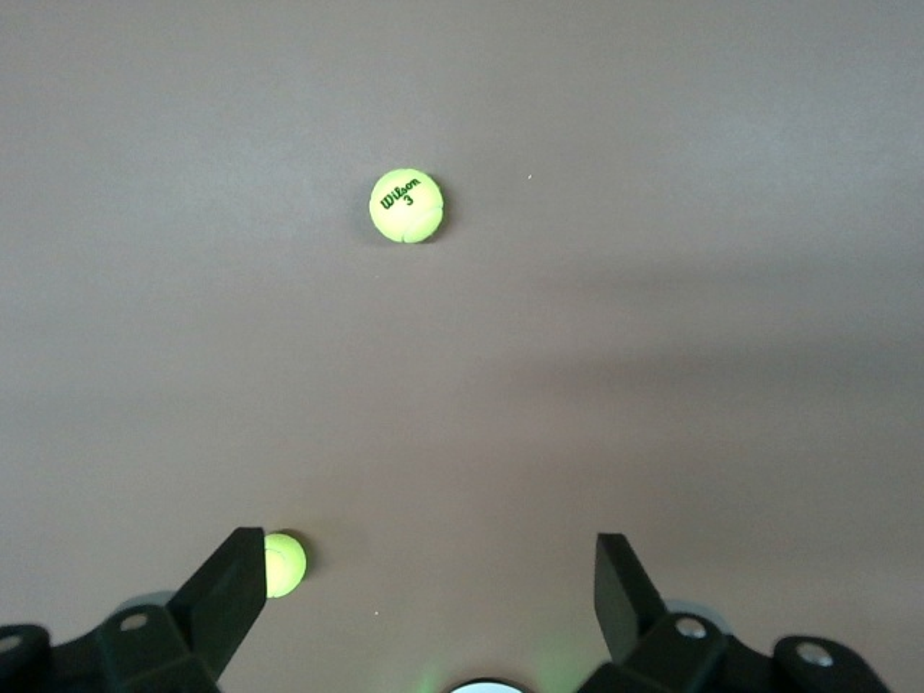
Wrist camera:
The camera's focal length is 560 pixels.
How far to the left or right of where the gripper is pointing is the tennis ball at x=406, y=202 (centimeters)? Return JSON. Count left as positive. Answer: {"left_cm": 4.4}
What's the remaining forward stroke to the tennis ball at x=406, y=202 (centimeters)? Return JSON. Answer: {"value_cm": 35.2}
